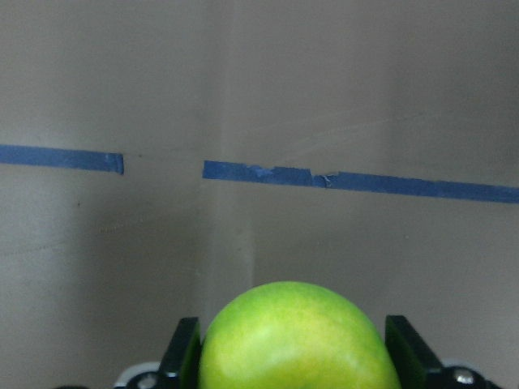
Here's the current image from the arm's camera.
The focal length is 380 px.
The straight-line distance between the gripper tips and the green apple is 0.026 m.
